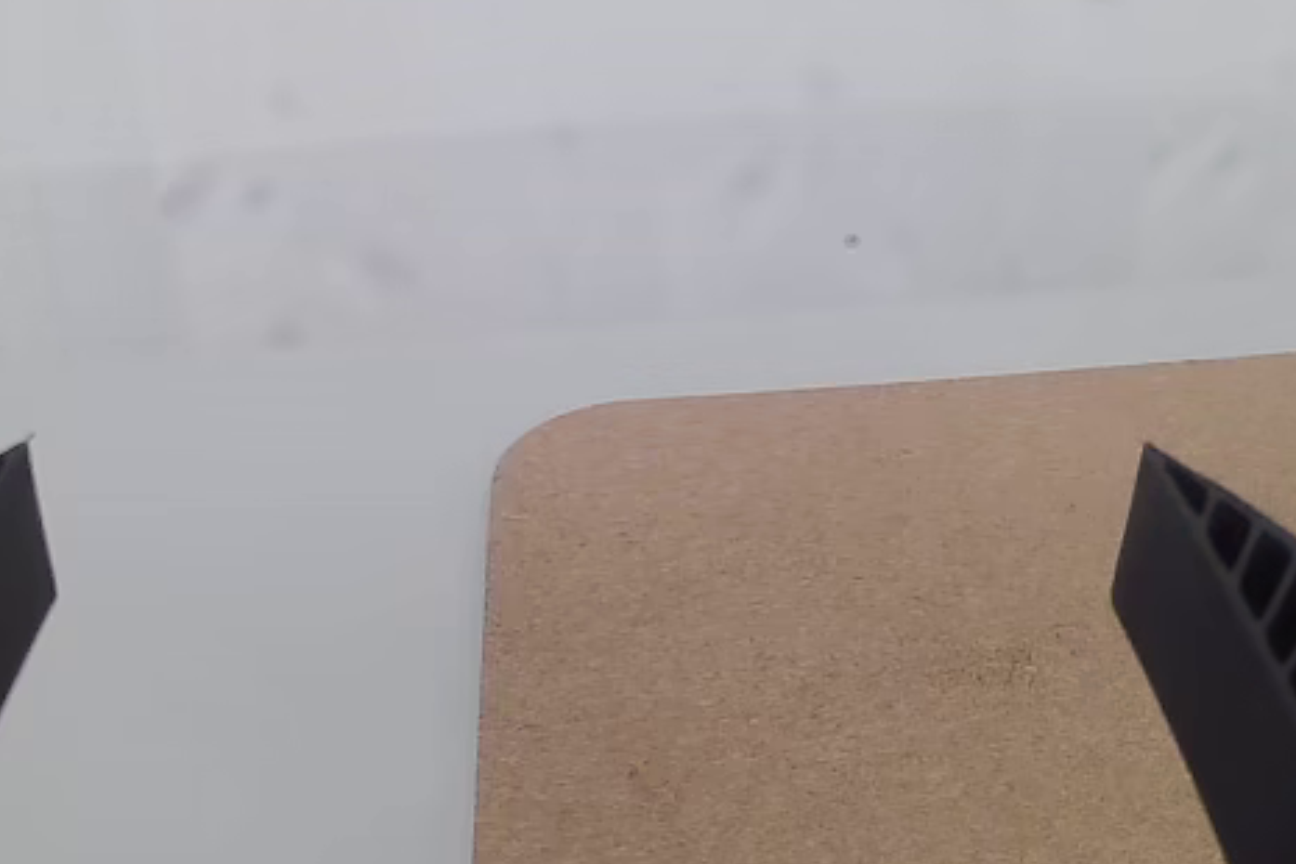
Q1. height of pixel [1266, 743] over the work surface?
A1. About 19.8 centimeters.

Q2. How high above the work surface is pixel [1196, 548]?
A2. About 20.0 centimeters.

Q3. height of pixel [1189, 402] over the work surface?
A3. About 0.0 centimeters.

